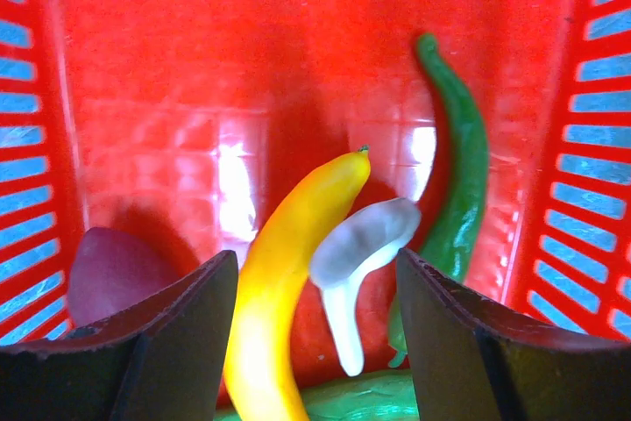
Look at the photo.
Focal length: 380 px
Project the fingertip-to-banana at pixel (294, 254) vector onto the approach axis: how long is it?
[A] 0.043 m [B] 0.010 m [C] 0.020 m
B
From the jaws, how far left or right is the white mushroom at pixel (364, 241)?
[A] 0.021 m to the left [B] 0.021 m to the right
B
How far forward of the tool tip is the long green pepper at pixel (460, 175), along the tool axis?
[A] 0.051 m [B] 0.026 m
A
What lateral offset do the fingertips have to make up to be aligned with the long green pepper at pixel (460, 175)?
[A] 0.071 m to the left [B] 0.071 m to the right
B
